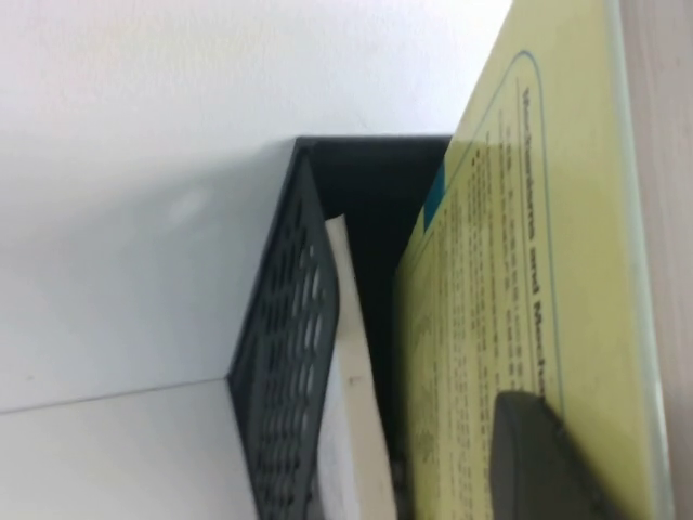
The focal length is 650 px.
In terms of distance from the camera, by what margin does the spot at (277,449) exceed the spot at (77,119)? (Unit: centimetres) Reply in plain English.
Measured from the camera, the spot at (277,449) sits behind the spot at (77,119) by 11.4cm.

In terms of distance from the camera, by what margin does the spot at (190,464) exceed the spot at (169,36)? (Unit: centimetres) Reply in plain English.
Measured from the camera, the spot at (190,464) sits behind the spot at (169,36) by 23.9cm.

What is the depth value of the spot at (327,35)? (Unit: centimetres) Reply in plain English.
The picture puts the spot at (327,35) at a depth of 27.5cm.

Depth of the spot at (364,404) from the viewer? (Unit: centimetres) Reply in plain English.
The camera is separated from the spot at (364,404) by 26.9cm.

